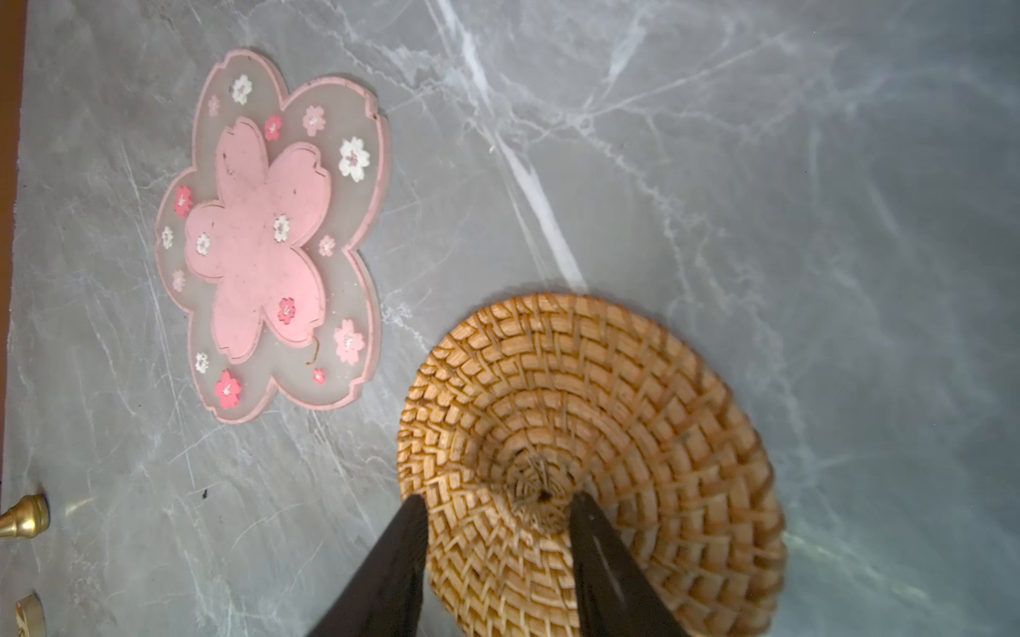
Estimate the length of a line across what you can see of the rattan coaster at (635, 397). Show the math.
True span ≈ 10.8 cm
Edge pixels: (397, 465), (772, 465)
Span in pixels = 772 - 397 = 375 px
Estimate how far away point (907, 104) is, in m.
0.07
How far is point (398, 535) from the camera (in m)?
0.08
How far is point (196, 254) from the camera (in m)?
0.18
